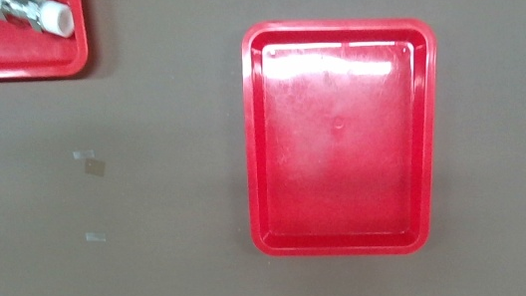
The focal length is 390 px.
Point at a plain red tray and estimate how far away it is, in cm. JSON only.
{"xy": [339, 142], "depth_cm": 57.2}
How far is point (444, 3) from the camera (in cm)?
53.3
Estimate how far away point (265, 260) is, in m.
0.612
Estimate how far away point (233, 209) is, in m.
0.597
